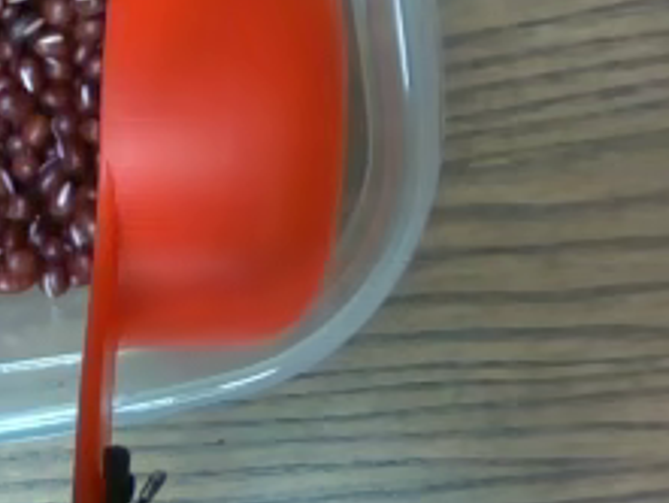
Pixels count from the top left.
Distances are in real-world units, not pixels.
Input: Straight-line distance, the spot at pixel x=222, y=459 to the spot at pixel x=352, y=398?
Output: 3.4 cm
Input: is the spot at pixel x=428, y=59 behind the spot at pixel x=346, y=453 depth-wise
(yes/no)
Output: no
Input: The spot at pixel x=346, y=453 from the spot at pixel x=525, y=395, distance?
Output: 4.2 cm
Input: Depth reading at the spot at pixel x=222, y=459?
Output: 23.4 cm
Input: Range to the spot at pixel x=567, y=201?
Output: 22.4 cm
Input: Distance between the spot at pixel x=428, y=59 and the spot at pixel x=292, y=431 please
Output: 11.5 cm
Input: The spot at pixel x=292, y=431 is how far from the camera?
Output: 23.3 cm
